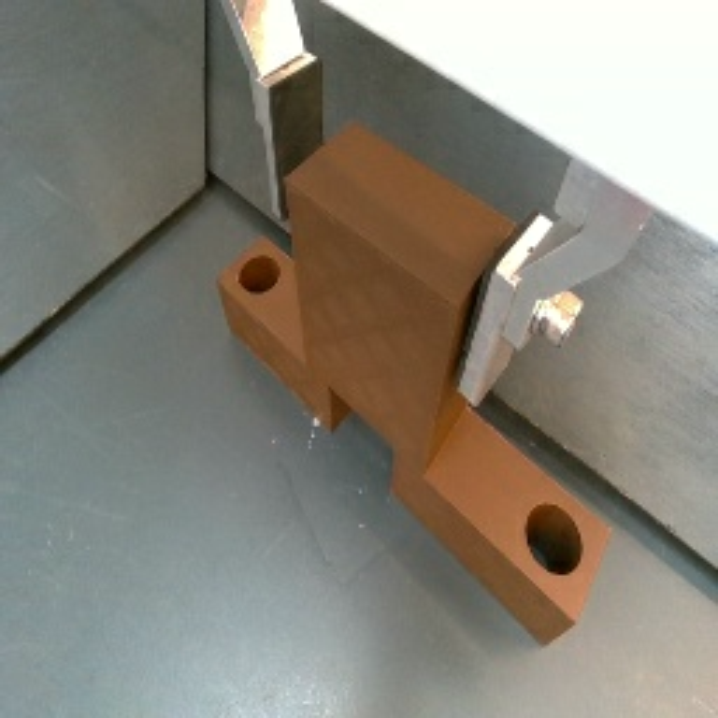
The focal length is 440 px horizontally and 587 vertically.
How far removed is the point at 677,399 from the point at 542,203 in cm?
8.1

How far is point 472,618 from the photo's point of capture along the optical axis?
169 mm

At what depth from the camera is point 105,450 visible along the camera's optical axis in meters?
0.202

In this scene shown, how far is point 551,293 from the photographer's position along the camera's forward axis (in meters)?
0.103

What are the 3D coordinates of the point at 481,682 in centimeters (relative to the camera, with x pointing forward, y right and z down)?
(15.9, 4.8, 8.8)

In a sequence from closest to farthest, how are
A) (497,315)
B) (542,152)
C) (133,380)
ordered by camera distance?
(497,315) → (542,152) → (133,380)

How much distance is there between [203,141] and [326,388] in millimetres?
169

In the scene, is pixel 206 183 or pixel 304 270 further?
pixel 206 183

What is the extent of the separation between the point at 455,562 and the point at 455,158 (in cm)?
13.8

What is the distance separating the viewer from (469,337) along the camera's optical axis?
0.122m

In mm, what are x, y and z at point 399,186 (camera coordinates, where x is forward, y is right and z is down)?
(126, 14, -38)

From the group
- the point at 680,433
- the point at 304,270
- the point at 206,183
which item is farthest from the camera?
the point at 206,183

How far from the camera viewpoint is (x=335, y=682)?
0.521 ft

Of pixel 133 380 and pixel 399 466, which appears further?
pixel 133 380

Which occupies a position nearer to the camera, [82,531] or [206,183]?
[82,531]

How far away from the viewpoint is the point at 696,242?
0.168 metres

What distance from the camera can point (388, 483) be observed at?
0.194 meters

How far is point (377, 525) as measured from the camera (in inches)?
7.30

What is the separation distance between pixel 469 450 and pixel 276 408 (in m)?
0.093

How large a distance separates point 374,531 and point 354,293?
0.087 m

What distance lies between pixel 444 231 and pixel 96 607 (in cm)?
16.8

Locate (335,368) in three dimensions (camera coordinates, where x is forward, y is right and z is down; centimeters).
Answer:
(16.8, -0.6, 0.2)

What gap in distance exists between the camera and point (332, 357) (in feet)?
0.542
